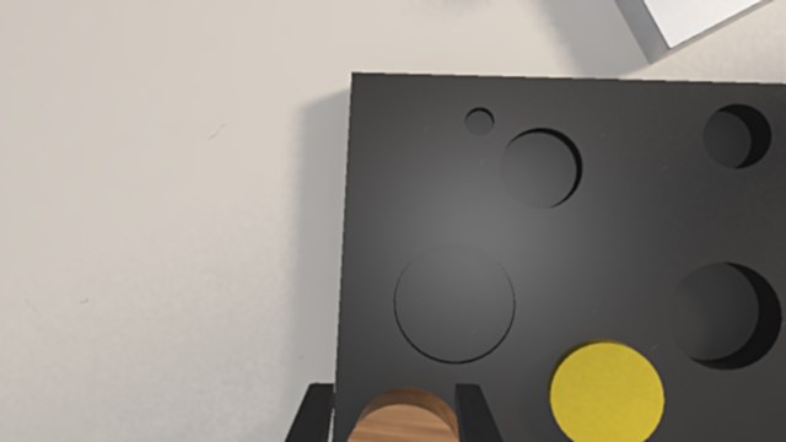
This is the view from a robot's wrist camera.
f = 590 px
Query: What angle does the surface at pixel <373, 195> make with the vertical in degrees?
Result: 90
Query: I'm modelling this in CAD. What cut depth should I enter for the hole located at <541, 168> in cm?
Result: 1.3
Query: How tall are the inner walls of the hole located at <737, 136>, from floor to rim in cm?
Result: 1.5
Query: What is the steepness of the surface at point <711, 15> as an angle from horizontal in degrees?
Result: 0
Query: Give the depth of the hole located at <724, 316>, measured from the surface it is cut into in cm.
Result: 1.7
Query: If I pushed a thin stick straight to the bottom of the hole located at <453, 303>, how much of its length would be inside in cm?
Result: 0.4
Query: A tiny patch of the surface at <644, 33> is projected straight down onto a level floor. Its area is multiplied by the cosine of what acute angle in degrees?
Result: 90
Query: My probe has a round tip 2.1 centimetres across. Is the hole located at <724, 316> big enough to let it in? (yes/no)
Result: yes
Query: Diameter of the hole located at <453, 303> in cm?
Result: 4.5
